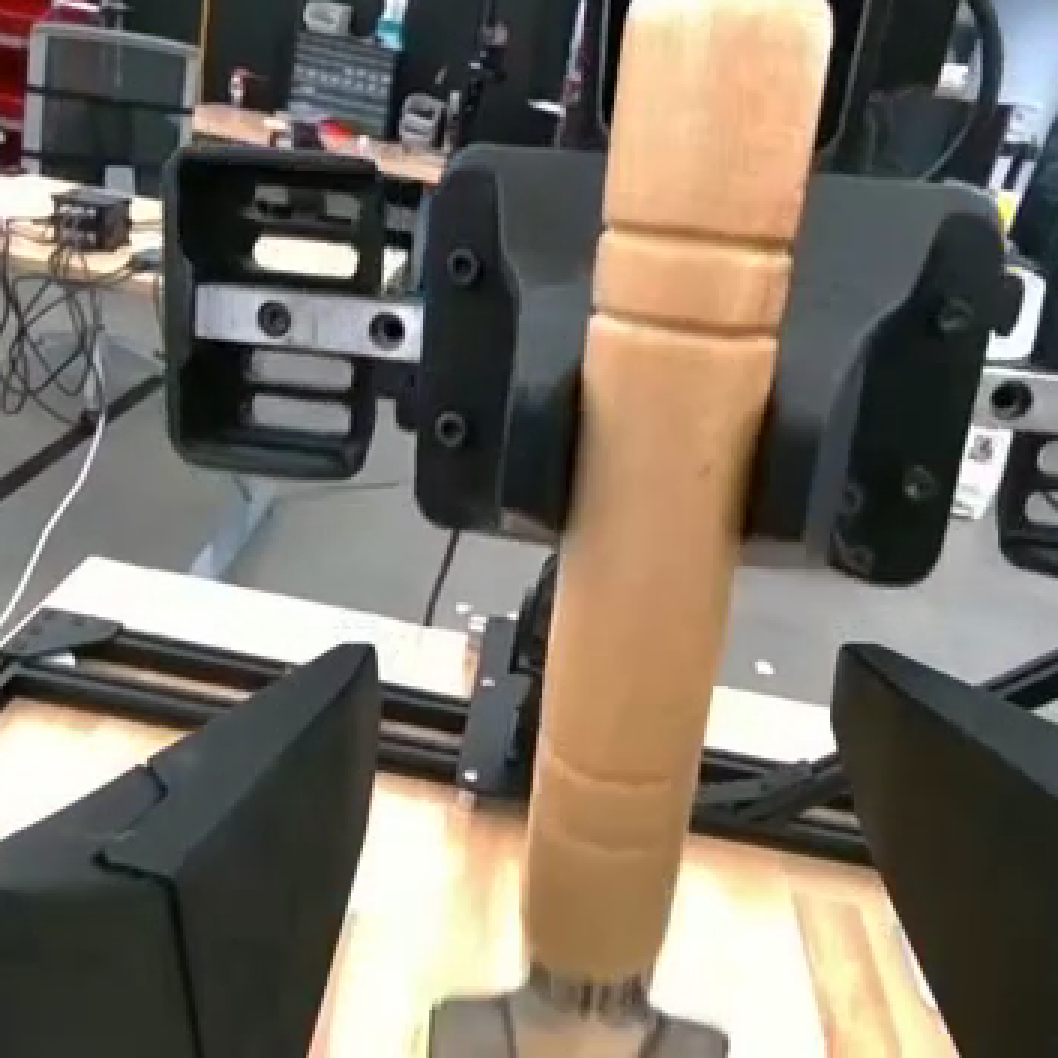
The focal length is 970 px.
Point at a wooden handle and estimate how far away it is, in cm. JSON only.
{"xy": [729, 37], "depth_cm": 7.2}
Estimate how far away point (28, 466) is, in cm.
274.0
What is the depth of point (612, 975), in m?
0.099
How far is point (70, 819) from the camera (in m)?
0.068
